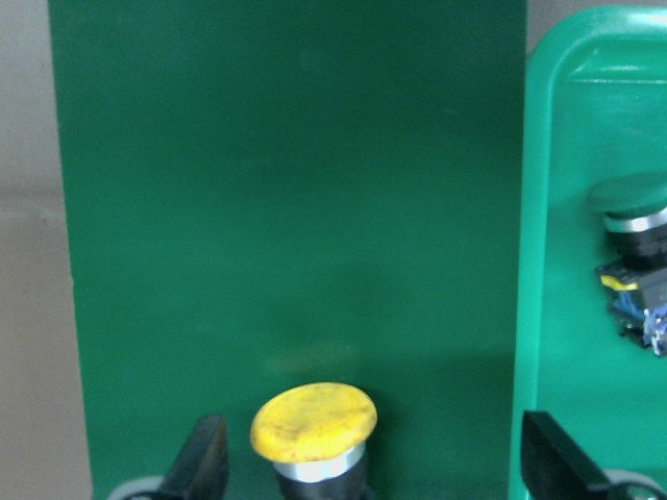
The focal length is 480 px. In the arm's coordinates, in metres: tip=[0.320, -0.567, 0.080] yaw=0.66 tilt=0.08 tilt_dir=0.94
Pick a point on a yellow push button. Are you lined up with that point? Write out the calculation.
Yellow push button: pixel (313, 422)
Where the gripper would land: (371, 424)
Offset right in the image ≈ -0.019 m
Offset up in the image ≈ 0.006 m
Image right, in the arm's axes = (cos(yaw), sin(yaw)) = (cos(0.66), sin(0.66)) = (0.790, 0.613)
Image up, in the arm's axes = (-sin(yaw), cos(yaw)) = (-0.613, 0.790)
Move = offset right × image right + offset up × image up = -0.019 × (0.790, 0.613) + 0.006 × (-0.613, 0.790) = (-0.019, -0.007) m
Target = tip + move = (0.320, -0.567) + (-0.019, -0.007) = (0.301, -0.574) m
Length of the move = √((-0.019)² + (-0.007)²) = 0.02025 m
Lined up (within 0.02 m)? 0.02025 ≥ 0.02, so no
